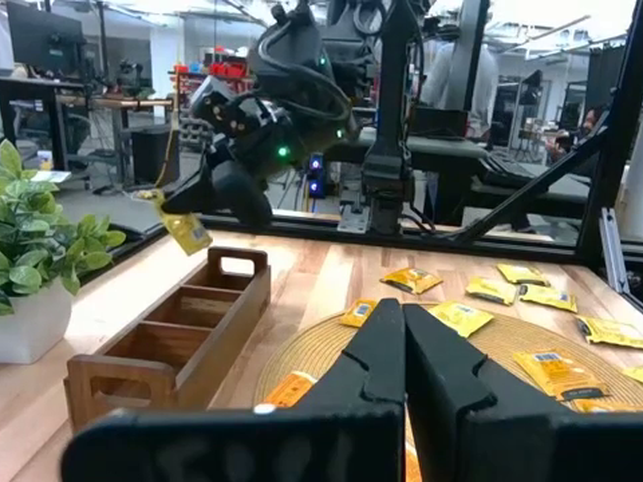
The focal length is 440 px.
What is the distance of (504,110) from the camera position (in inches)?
160.49

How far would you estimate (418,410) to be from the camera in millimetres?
82

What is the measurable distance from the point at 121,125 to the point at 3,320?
3813 millimetres

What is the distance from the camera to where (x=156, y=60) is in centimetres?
446.9

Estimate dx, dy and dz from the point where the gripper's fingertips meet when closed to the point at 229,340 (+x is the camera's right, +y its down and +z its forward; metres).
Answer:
(-0.106, 0.074, 0.311)

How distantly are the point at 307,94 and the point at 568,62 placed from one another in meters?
4.299

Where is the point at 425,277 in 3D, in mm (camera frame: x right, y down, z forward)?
(162, 57, 657)

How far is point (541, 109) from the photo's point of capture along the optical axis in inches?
154.99

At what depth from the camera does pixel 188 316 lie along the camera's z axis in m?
0.463

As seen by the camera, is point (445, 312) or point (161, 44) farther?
point (161, 44)

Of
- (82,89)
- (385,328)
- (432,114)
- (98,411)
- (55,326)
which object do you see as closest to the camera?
(385,328)

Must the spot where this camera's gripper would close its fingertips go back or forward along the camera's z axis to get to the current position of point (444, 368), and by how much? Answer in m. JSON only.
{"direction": "back", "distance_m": 0.038}

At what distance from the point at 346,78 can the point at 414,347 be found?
1.310 ft

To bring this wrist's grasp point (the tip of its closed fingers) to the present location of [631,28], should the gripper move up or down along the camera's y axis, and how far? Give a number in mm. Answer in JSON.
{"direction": "up", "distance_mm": 337}

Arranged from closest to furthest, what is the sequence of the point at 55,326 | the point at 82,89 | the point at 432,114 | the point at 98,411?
1. the point at 98,411
2. the point at 55,326
3. the point at 432,114
4. the point at 82,89

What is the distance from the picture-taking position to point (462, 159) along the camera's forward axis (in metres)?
0.984

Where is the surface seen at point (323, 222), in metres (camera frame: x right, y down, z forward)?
(0.007, -0.034, 0.828)

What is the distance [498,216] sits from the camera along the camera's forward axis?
31.02 inches

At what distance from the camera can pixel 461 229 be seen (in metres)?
0.817

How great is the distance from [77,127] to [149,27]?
1.323 metres

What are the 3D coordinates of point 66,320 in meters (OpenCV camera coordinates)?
(-0.261, 0.082, 0.473)

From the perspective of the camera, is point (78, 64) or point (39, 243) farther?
point (78, 64)

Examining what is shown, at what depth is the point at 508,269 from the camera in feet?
2.315

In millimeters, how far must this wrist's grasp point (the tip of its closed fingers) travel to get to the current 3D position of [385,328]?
23

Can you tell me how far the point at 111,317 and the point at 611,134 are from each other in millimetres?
770

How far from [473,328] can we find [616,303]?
27.0 cm

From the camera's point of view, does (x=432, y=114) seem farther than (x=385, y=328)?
Yes
